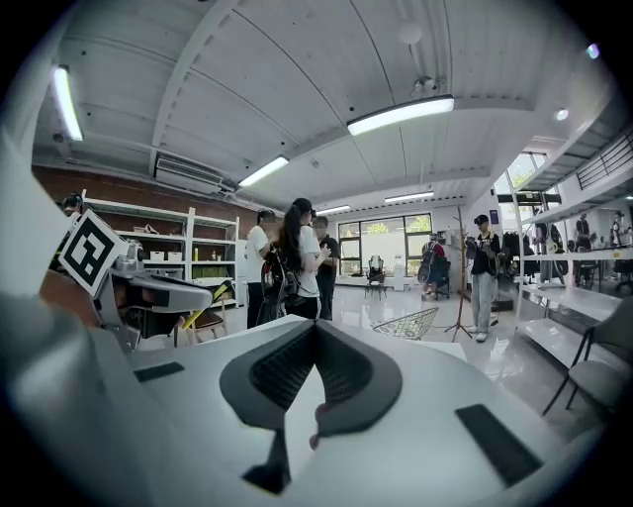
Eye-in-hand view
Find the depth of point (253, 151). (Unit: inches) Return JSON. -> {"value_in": 70.2}
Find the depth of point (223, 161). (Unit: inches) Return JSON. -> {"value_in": 74.1}
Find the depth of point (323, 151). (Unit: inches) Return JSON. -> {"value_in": 74.9}
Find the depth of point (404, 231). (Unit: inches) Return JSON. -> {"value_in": 151.8}
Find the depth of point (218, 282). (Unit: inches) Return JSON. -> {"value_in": 87.5}
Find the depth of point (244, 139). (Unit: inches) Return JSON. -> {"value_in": 60.3}
